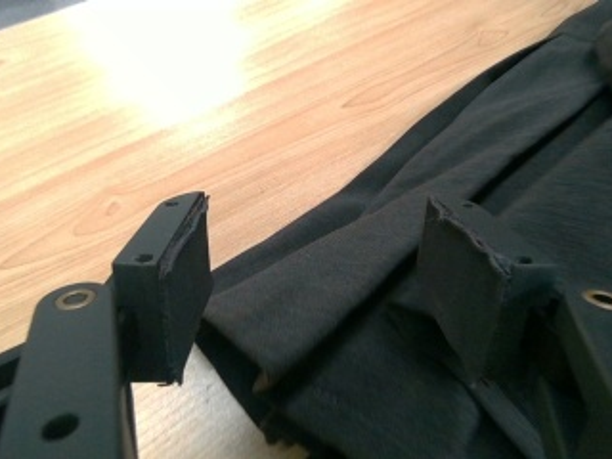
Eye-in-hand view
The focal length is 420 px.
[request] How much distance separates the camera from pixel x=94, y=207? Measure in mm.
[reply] ~226mm
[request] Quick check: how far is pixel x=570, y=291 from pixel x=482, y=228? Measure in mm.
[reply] ~20mm
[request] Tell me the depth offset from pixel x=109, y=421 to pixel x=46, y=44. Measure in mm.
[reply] ~246mm
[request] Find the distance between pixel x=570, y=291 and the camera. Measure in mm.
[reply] ~74mm
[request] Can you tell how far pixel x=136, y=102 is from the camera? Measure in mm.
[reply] ~268mm
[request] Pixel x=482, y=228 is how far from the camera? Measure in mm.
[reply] ~89mm
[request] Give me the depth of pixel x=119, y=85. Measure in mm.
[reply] ~276mm
